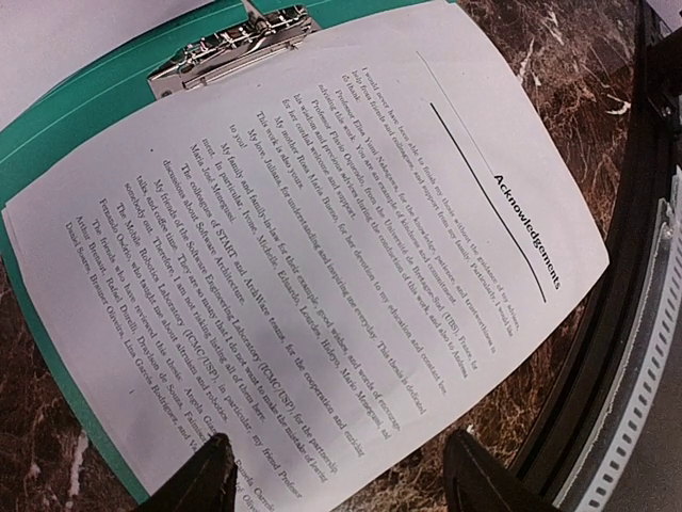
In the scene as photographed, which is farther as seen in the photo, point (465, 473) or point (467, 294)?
point (467, 294)

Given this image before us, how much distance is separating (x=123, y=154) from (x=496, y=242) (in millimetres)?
193

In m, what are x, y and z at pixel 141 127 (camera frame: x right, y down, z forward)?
(-0.091, -0.062, 0.151)

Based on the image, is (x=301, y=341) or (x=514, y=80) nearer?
(x=301, y=341)

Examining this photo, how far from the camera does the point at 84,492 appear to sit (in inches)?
4.98

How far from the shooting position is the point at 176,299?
0.480 feet

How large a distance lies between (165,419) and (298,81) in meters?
0.171

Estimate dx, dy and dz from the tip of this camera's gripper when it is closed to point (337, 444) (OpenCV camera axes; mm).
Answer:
(0, 30, 57)

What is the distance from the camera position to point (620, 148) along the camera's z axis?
0.228m

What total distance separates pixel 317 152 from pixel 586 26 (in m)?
0.327

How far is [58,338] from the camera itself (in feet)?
0.434

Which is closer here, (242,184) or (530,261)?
(242,184)

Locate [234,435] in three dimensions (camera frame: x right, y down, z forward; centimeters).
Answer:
(-4.2, 7.8, 14.2)

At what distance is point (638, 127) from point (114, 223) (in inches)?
16.08

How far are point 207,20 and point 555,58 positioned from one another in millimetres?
259

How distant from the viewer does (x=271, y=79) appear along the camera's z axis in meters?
0.166

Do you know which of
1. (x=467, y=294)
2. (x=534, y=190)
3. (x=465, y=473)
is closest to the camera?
(x=465, y=473)

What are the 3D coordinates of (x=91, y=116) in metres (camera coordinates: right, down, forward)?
(-0.123, -0.072, 0.149)

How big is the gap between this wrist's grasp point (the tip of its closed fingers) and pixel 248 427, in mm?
68

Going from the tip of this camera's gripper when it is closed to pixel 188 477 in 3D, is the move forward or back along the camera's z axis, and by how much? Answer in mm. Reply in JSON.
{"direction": "back", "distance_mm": 26}

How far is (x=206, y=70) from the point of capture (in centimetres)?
16.0

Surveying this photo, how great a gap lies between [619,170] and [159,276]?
32.2 centimetres

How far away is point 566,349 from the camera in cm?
18.8

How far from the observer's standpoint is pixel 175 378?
0.465 feet

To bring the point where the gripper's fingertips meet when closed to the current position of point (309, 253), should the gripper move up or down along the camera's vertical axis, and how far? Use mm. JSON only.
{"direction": "up", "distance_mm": 56}

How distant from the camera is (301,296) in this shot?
157mm

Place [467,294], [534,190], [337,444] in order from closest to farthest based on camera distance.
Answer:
[337,444]
[467,294]
[534,190]
